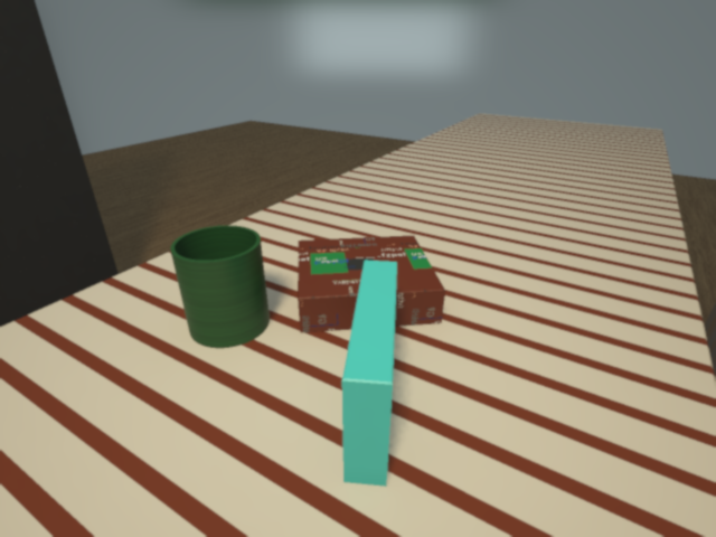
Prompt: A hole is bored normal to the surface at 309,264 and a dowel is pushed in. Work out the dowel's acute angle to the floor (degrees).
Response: Around 90°.

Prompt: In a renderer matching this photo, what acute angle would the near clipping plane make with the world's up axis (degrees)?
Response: Around 29°.

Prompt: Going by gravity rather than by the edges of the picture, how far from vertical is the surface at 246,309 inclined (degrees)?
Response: Around 0°.

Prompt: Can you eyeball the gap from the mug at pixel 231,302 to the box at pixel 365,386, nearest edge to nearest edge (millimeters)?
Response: Around 88mm.

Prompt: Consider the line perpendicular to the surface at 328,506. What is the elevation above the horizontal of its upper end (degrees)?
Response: Around 90°.

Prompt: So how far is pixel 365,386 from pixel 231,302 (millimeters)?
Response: Around 166mm.

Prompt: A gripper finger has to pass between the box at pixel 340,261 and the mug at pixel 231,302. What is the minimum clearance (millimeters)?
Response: Around 28mm.

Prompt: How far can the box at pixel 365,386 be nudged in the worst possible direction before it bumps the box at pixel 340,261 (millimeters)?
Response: Around 20mm.

